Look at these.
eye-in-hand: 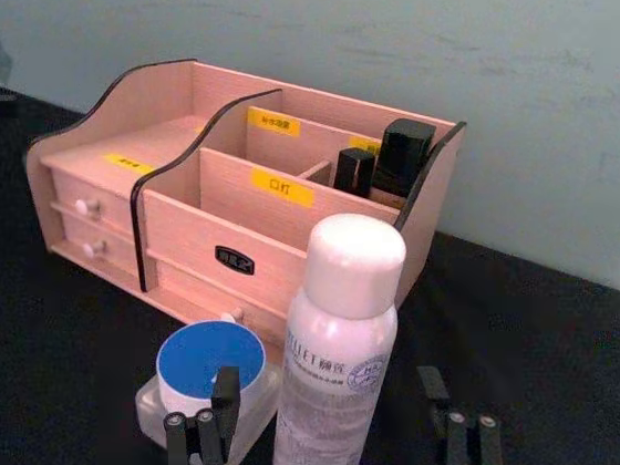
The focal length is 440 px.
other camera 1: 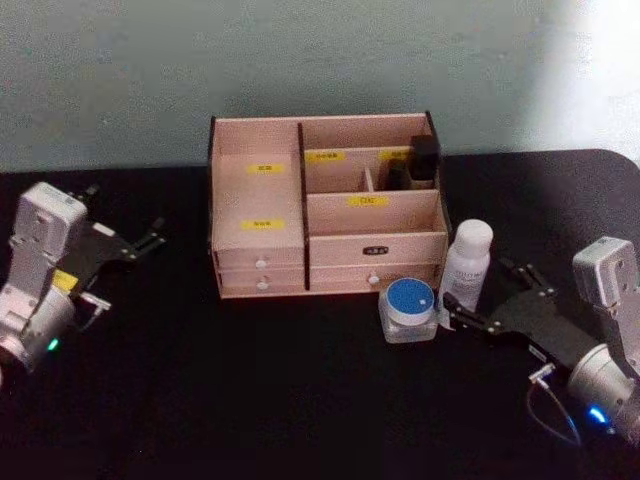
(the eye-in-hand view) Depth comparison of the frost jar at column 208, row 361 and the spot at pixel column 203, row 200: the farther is the spot at pixel column 203, row 200.
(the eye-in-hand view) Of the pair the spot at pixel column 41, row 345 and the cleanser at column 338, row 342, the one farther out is the spot at pixel column 41, row 345.
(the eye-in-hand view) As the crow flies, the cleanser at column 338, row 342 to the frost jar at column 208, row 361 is 0.089 meters.
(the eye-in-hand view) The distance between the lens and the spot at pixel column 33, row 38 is 0.672 meters.
